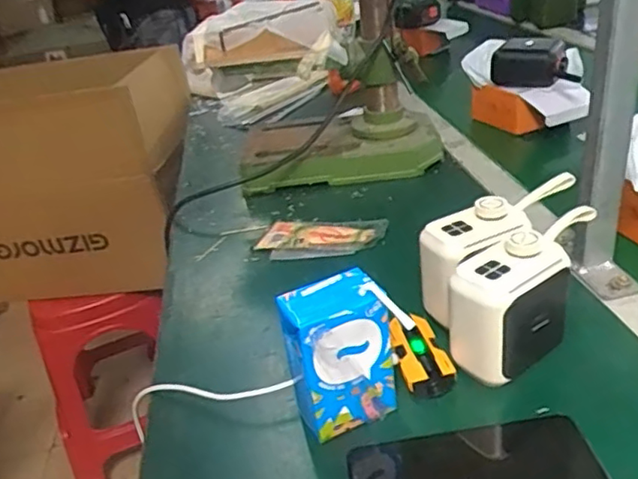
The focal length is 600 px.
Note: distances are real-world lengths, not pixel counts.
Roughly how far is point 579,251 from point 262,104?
2.747ft

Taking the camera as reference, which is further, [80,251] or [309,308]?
[80,251]

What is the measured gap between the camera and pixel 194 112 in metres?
1.31

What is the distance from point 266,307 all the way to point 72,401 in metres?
0.98

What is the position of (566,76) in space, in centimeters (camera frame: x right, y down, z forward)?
(36.4, -24.0, 88.2)

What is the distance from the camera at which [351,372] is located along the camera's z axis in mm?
417

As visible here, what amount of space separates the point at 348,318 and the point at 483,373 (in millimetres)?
128

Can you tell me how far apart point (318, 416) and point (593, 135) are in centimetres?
32.1

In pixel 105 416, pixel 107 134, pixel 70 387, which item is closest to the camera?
pixel 107 134

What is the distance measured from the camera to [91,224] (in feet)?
4.03

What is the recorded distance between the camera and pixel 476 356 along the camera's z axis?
45.1 cm

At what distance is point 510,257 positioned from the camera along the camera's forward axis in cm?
44.3

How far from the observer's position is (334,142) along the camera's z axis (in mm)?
889

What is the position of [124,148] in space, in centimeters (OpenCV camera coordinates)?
(-36.9, -17.3, 113.8)

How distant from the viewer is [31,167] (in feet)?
3.81

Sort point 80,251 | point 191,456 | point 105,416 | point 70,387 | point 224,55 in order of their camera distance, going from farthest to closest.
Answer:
point 105,416 → point 70,387 → point 80,251 → point 224,55 → point 191,456

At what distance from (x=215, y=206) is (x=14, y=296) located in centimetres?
78.3

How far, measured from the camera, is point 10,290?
1.34 m

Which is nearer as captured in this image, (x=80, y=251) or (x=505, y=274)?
(x=505, y=274)

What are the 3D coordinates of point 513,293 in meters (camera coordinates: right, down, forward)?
(0.135, 0.038, 0.415)

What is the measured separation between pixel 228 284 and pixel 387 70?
381mm

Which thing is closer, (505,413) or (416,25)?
(505,413)

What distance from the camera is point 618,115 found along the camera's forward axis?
0.49 meters
